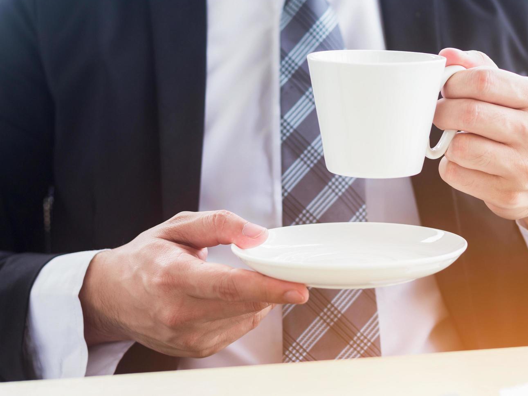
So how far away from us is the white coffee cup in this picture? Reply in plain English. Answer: 466 millimetres from the camera.
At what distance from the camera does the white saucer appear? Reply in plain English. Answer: Close to 508 millimetres.
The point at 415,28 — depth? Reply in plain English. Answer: Estimated at 705 millimetres.
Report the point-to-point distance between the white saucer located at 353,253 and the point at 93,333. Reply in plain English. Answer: That's roughly 240 millimetres.
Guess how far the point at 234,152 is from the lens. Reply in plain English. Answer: Maybe 694 millimetres.
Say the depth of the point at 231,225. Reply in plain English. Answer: It's roughly 487 millimetres from the lens.
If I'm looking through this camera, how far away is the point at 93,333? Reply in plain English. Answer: The depth is 611 millimetres.
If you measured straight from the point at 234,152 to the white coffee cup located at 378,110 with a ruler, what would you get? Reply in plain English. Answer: My estimate is 253 millimetres.
